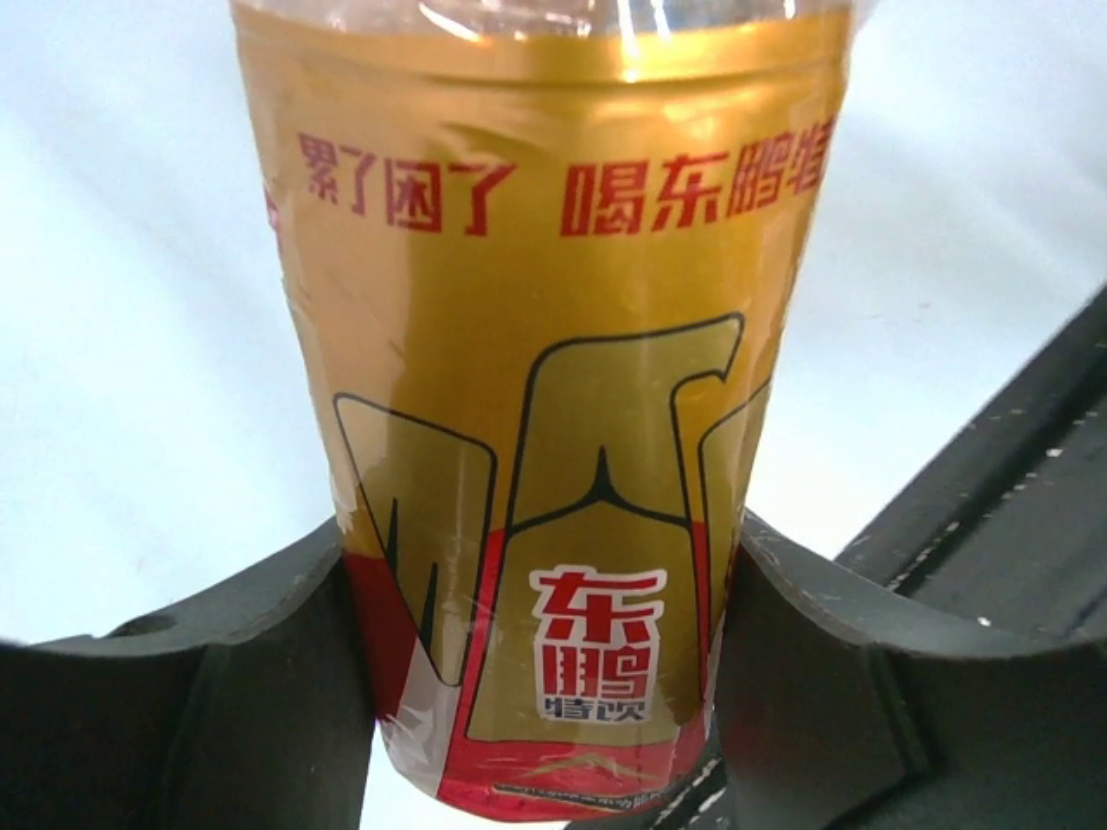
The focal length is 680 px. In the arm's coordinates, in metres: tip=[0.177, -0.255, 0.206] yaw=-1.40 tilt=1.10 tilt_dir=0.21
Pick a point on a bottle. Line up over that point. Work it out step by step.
Bottle: pixel (543, 203)
Where the gripper would land: (551, 500)
Error right in the picture ≈ 0.006 m
Error up in the picture ≈ 0.014 m
Picture right, in the arm's axes = (cos(yaw), sin(yaw)) = (cos(-1.40), sin(-1.40)) = (0.170, -0.985)
Picture up, in the arm's axes = (-sin(yaw), cos(yaw)) = (0.985, 0.170)
Move = error right × picture right + error up × picture up = 0.006 × (0.170, -0.985) + 0.014 × (0.985, 0.170) = (0.015, -0.004) m
New position = tip + move = (0.177, -0.255) + (0.015, -0.004) = (0.192, -0.259) m
Distance to move = √(0.015² + (-0.004)²) = 0.016 m
Already lined up (within 0.02 m)? 0.016 < 0.02, so yes
